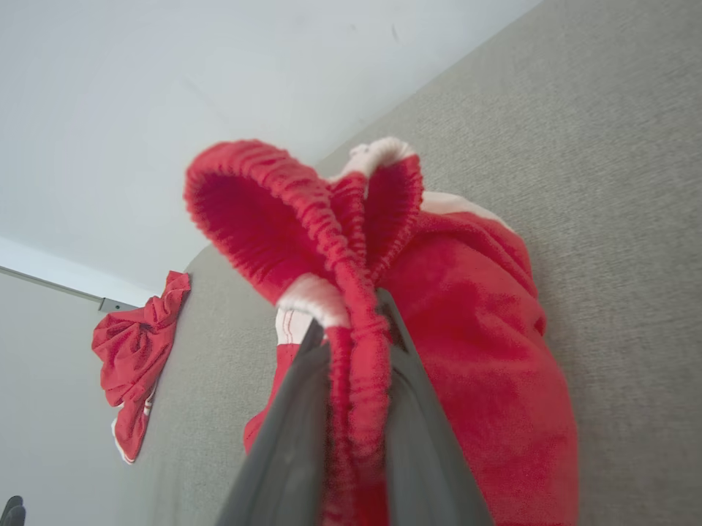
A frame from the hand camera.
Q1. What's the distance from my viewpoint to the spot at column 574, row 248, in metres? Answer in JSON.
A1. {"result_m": 0.177}

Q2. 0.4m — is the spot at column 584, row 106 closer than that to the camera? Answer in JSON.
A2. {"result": true}

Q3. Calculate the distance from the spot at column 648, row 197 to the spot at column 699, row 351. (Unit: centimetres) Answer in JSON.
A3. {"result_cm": 7.7}

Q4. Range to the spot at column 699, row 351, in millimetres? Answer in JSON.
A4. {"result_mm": 124}

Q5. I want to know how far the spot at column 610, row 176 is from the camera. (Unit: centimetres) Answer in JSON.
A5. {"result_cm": 18.3}

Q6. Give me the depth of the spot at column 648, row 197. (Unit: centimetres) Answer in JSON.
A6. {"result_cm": 16.4}

